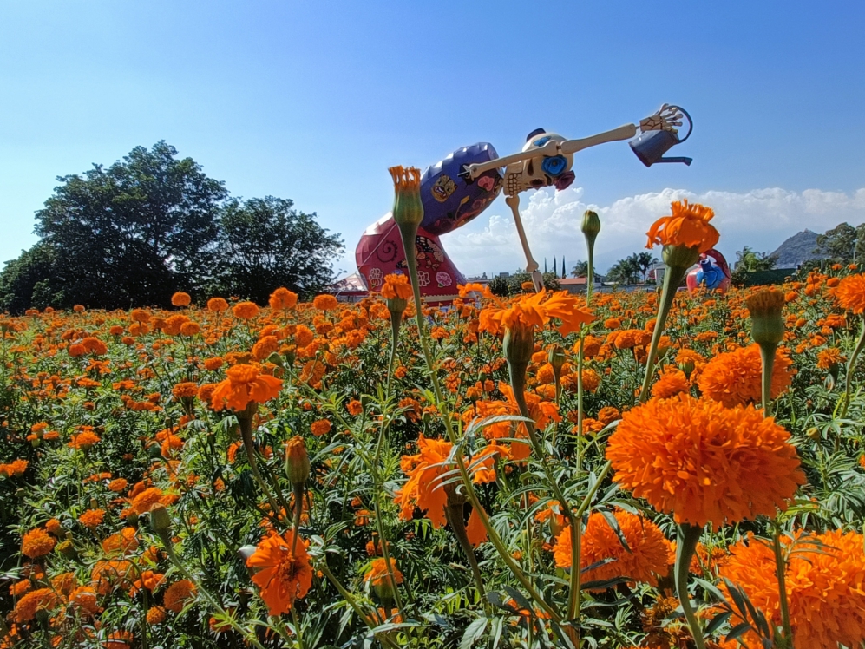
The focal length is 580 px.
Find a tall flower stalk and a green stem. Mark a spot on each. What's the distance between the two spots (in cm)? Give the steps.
Tall flower stalk: pixel (678, 260), depth ≈ 36.9 cm
Green stem: pixel (573, 592), depth ≈ 34.5 cm
Difference in the image plane ≈ 21.1 cm
Depth difference = 36.9 − 34.5 = 2.4 cm
Straight-line distance = √(difference in the image plane² + depth difference²) = √(21.1² + 2.4²) = 21.2 cm
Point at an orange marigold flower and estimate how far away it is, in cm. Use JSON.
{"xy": [704, 461], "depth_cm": 29.1}
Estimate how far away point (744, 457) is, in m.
0.29
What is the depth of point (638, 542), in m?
0.39
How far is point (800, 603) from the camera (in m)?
0.32
